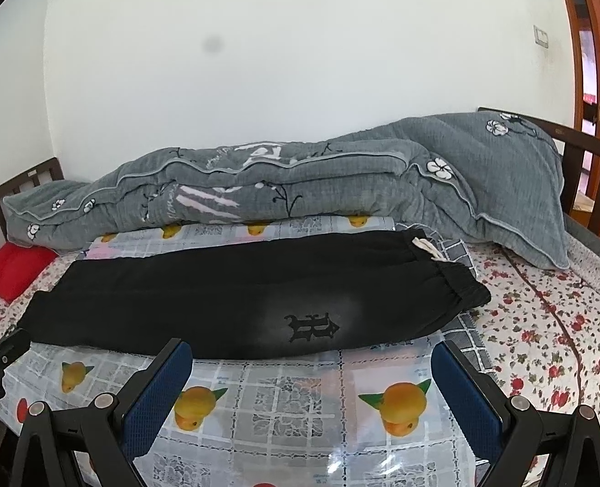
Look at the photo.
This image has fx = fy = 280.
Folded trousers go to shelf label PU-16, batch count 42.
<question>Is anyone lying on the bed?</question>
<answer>No</answer>
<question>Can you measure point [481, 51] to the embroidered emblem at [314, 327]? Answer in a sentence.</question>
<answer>The real-world distance between point [481, 51] and the embroidered emblem at [314, 327] is approximately 104 centimetres.</answer>
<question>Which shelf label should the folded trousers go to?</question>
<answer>PU-16</answer>
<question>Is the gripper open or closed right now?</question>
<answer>Open</answer>
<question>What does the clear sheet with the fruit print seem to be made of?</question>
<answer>It looks like shiny, see-through plastic.</answer>
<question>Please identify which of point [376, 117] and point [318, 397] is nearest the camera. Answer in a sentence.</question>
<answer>Looking at point [376, 117] and point [318, 397], what sits nearer the lens is point [318, 397].</answer>
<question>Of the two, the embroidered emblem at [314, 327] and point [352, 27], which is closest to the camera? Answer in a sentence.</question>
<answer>Comparing how far the embroidered emblem at [314, 327] and point [352, 27] are from the camera, the nearer is the embroidered emblem at [314, 327].</answer>
